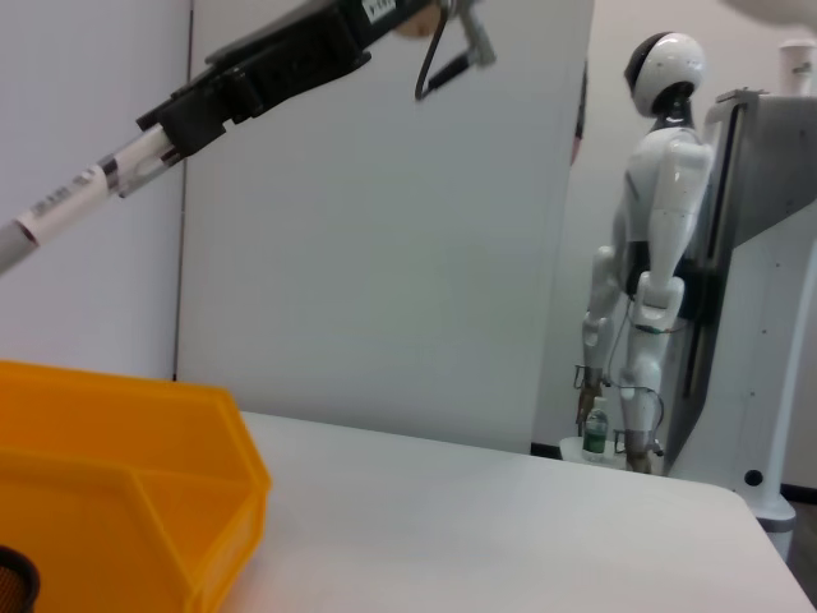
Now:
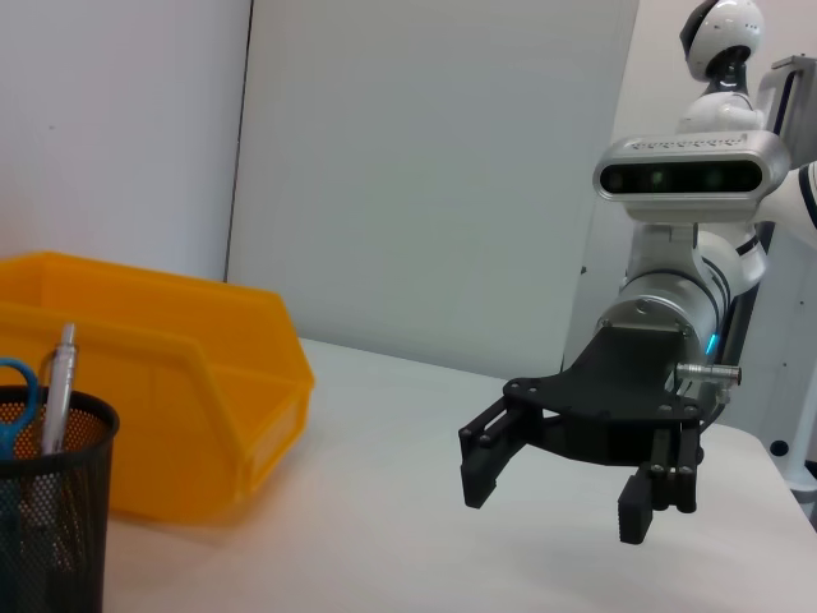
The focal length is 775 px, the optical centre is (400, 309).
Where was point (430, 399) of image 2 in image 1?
[399, 478]
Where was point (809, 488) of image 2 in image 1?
[786, 517]
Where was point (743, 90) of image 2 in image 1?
[690, 124]
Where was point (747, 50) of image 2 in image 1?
[690, 85]
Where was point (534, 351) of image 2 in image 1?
[504, 415]
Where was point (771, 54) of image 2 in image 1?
[714, 88]
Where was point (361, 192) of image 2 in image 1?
[315, 260]
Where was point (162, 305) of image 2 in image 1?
[100, 411]
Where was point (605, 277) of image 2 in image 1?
[568, 313]
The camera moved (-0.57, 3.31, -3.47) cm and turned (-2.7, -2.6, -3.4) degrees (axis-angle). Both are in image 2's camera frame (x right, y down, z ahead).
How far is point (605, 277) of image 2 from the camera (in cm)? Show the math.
Same point in image 1: (568, 313)
Lens distortion: small
Without the rotation = (568, 313) rotated by (2.7, 2.6, 3.4) degrees = (606, 287)
Parallax in y = 287 - 277 = 10 px
Pixels from centre = 287 - 309 = -22 px
Depth = (focal length * move down - pixels from centre * move ahead) / parallax = (775 * 3.31 - (-22) * (-3.47)) / 10 = (2565.25 - 76.34) / 10 = 2488.91 / 10 = 248.9 cm
